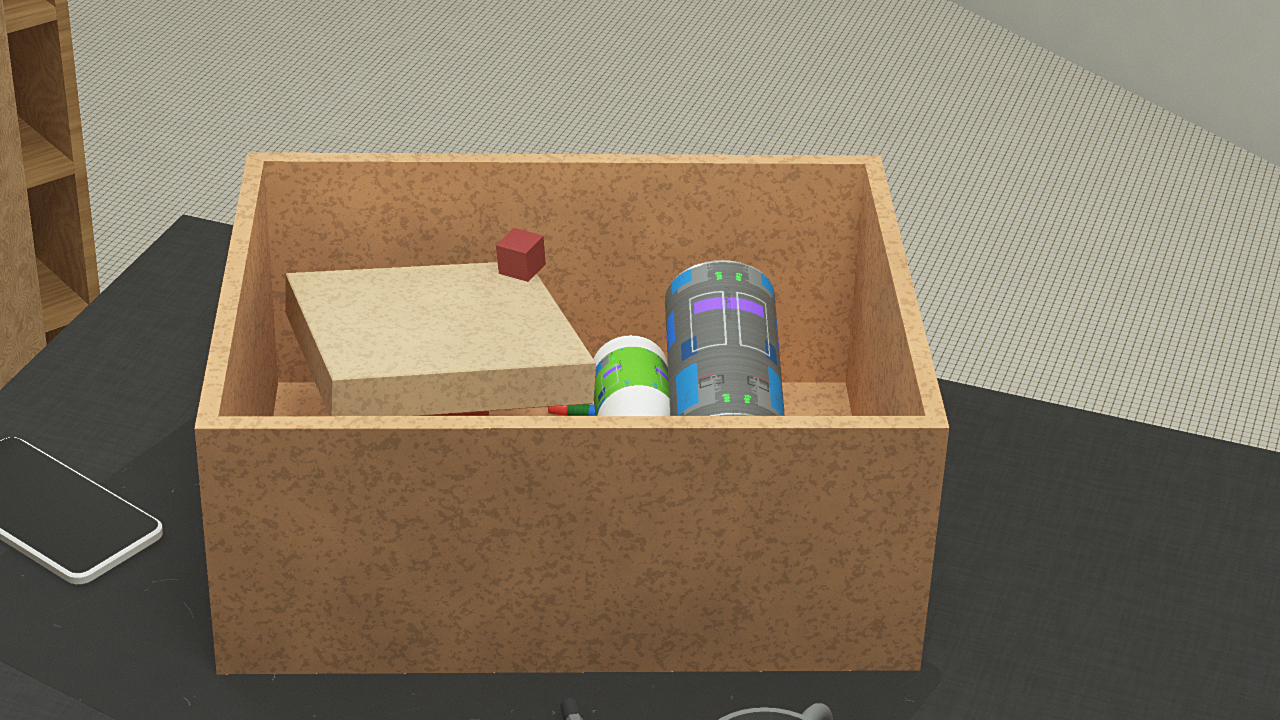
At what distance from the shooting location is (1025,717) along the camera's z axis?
4.494 ft

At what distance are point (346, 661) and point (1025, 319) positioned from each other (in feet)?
7.219

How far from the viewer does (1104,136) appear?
12.831 ft

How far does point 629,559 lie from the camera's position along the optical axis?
1.347 m

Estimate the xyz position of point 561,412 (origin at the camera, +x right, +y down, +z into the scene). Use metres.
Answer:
(-0.051, 0.034, 1.592)

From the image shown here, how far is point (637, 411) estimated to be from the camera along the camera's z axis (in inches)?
55.85

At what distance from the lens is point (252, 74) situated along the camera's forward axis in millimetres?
4007

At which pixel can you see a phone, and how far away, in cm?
[66,516], 148.4 cm

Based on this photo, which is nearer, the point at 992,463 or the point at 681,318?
the point at 681,318

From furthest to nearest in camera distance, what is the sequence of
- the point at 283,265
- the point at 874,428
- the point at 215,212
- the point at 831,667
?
the point at 215,212, the point at 283,265, the point at 831,667, the point at 874,428

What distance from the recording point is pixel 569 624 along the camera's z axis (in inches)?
53.97

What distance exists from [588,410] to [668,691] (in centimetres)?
26.5

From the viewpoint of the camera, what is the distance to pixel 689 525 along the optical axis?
1335mm

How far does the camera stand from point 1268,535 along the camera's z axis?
1.516m

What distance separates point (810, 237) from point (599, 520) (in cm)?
32.3

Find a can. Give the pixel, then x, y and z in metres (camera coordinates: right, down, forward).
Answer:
(723, 342), at (0.048, -0.010, 1.406)

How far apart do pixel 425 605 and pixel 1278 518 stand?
54.8 cm

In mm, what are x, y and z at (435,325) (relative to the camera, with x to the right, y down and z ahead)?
(-121, -20, 1451)

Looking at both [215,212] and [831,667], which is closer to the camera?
[831,667]
